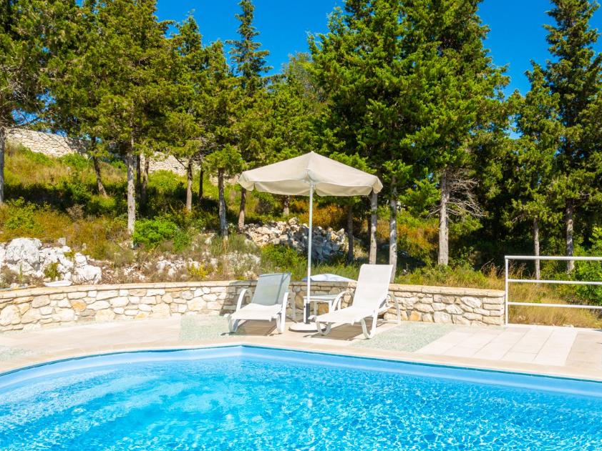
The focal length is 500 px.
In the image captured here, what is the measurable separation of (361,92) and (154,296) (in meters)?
7.79

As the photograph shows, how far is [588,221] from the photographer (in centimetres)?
1994

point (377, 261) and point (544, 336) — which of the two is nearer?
point (544, 336)

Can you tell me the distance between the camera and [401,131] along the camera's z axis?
13.9 metres

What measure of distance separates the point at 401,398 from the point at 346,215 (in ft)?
56.9

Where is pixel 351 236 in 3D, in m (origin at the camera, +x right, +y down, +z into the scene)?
(1.98, 0.39, 18.69)

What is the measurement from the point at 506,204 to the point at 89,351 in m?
18.1

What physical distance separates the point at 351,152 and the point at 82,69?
7.28m

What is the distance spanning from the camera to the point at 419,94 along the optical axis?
13.1m

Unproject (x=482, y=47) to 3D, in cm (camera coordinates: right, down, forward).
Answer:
(671, -654, 1789)

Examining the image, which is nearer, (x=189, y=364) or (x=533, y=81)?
(x=189, y=364)

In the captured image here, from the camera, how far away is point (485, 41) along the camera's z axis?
721 inches

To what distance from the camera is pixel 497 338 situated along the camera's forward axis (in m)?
7.48

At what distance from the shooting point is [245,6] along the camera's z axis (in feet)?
79.4

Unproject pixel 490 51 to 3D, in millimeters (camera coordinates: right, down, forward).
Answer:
(7068, -6445, 18040)

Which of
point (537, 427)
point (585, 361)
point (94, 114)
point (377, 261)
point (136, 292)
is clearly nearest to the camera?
point (537, 427)

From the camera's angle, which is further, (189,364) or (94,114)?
(94,114)

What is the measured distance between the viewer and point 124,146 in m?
15.0

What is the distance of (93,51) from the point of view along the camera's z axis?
14122mm

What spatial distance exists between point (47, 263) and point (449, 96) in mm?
10528

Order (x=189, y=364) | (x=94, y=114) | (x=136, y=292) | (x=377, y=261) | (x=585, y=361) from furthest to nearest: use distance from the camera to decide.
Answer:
(x=377, y=261) > (x=94, y=114) > (x=136, y=292) > (x=189, y=364) > (x=585, y=361)

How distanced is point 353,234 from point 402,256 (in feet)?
9.56

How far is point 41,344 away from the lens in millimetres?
7343
